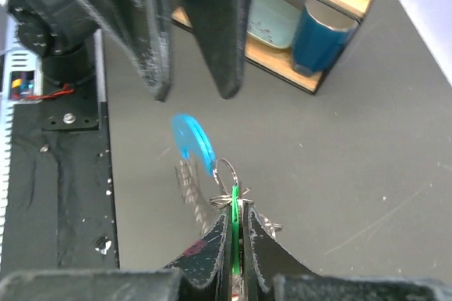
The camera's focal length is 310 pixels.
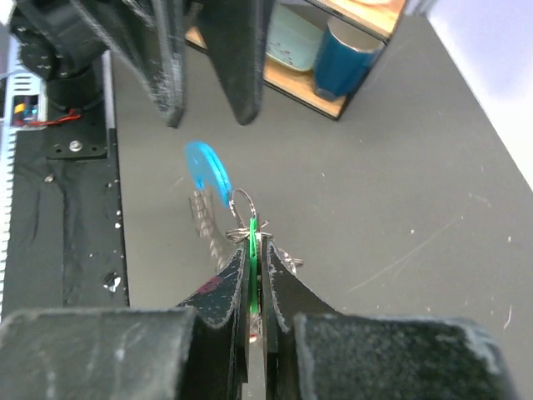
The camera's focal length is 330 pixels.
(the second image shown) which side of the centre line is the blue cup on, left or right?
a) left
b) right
b)
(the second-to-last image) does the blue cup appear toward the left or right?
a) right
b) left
a)
